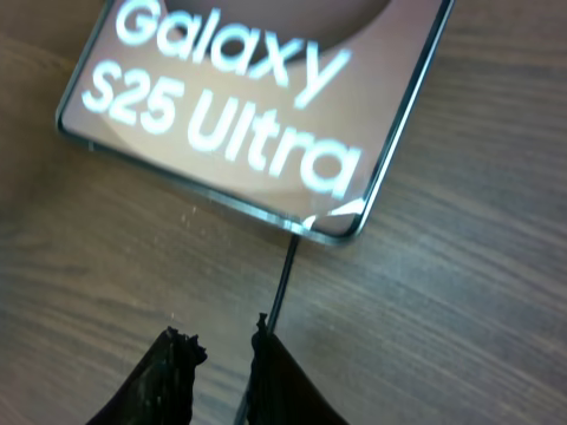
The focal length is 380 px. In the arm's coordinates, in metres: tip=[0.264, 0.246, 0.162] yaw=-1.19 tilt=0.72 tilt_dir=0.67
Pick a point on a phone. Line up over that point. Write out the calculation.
Phone: at (247, 93)
Spot straight below the gripper: (290, 326)
Gap right in the image ≈ 0.011 m, ignoring height (the point only appears left of the landing spot because of the viewpoint)
Gap up in the image ≈ 0.054 m
Image right, in the arm's axes = (cos(yaw), sin(yaw)) = (cos(-1.19), sin(-1.19)) = (0.372, -0.928)
Image up, in the arm's axes = (-sin(yaw), cos(yaw)) = (0.928, 0.372)
Move = gap right × image right + gap up × image up = 0.011 × (0.372, -0.928) + 0.054 × (0.928, 0.372) = (0.054, 0.010) m
New position = tip + move = (0.264, 0.246) + (0.054, 0.010) = (0.318, 0.256) m
Length of the move = √(0.054² + 0.010²) = 0.055 m
Lined up before the move (within 0.02 m)? 0.055 ≥ 0.02, so no
